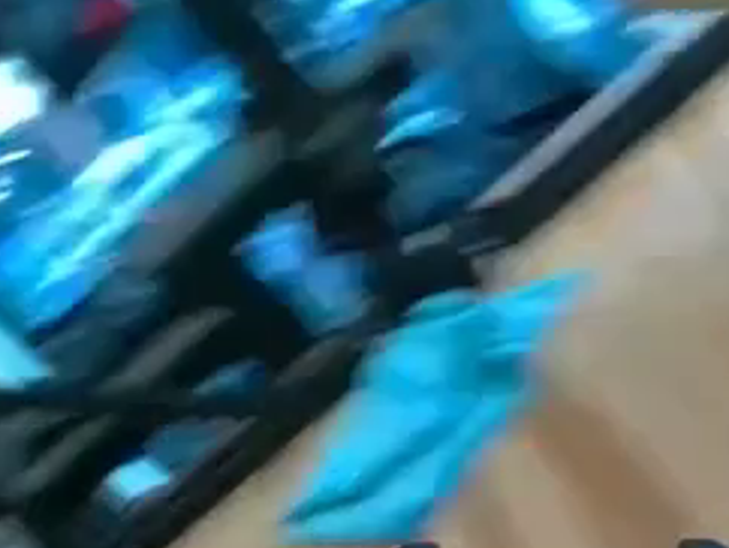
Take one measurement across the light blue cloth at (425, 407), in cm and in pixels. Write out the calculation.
True size ~ 21.8 cm
Opposite edges: (315, 544), (525, 284)
Size in the image = sqrt((525 - 315)**2 + (544 - 284)**2) = 334 px
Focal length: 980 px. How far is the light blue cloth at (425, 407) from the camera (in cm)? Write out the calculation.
Distance from the camera = focal length * true size / size in the image = 980 * 21.8 / 334 = 64.0 cm
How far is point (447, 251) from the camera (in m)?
0.729
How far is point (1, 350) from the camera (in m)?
3.582
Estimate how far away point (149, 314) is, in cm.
118.2
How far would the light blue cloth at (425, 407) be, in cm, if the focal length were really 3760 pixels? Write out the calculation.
Distance from the camera = focal length * true size / size in the image = 3760 * 21.8 / 334 = 245.4 cm
